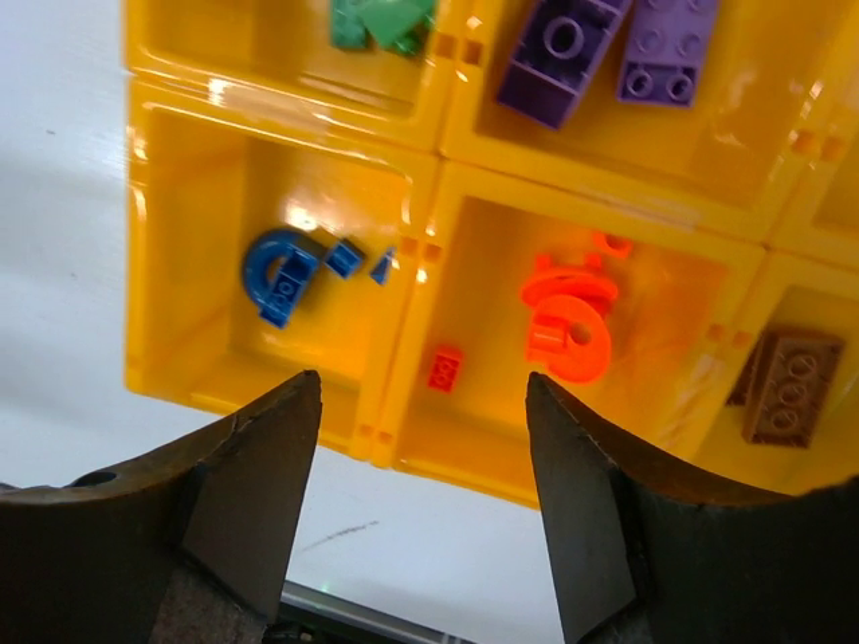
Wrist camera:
### Which of the two, the small green plastic brick near (346, 27) or the small blue brick near (344, 260), is farther from the gripper's fingertips right now?
the small green plastic brick

### Quick check: is the yellow-orange plastic divided tray near (263, 128) within 20cm of the fingertips on the gripper, as the crow flies? True or false?
true

